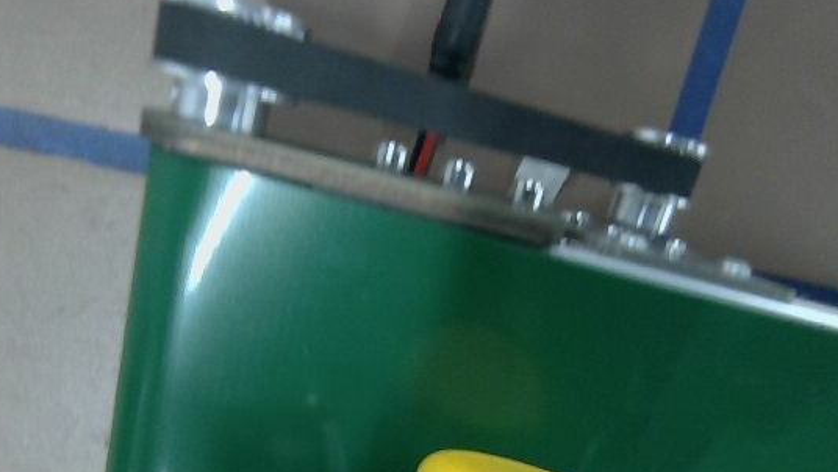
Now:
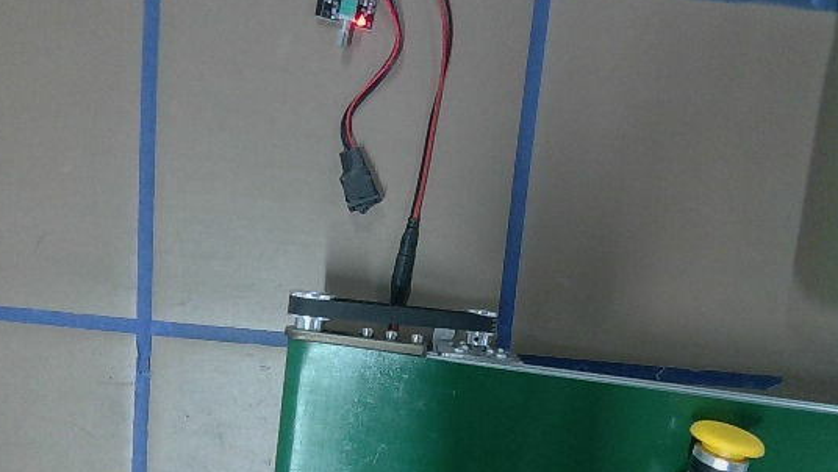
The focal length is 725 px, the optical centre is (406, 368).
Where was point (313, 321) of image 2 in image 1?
[232, 97]
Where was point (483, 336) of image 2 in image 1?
[663, 207]
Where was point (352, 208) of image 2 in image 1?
out of view
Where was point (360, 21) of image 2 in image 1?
out of view
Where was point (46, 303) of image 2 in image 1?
out of view
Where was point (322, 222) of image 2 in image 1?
out of view
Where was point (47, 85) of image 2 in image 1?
out of view
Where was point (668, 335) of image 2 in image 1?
out of view
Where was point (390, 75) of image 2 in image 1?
out of view
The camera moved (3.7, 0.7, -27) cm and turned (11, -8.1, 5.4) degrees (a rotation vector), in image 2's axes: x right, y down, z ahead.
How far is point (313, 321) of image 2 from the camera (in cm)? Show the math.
In image 1: (232, 97)
Lens distortion: small
Corrected for the turn = (232, 97) rotated by (-11, 8.1, -5.4) degrees = (327, 263)
Parallax in y = 263 - 321 = -58 px
Pixels from centre = 263 - 368 = -105 px
Depth = (focal length * move down - pixels from centre * move ahead) / parallax = (725 * 0.7 - (-105) * (-27)) / (-58) = (507.5 - 2835) / (-58) = -2327.5 / (-58) = 40.1 cm
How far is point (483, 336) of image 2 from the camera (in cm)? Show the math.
In image 1: (663, 207)
Lens distortion: small
Corrected for the turn = (663, 207) rotated by (-11, 8.1, -5.4) degrees = (766, 314)
Parallax in x = 766 - 483 = 283 px
Pixels from centre = 766 - 406 = 360 px
Depth = (focal length * move right - pixels from centre * move ahead) / parallax = (725 * 3.7 - 360 * (-27)) / 283 = (2682.5 - (-9720)) / 283 = 12402.5 / 283 = 43.8 cm
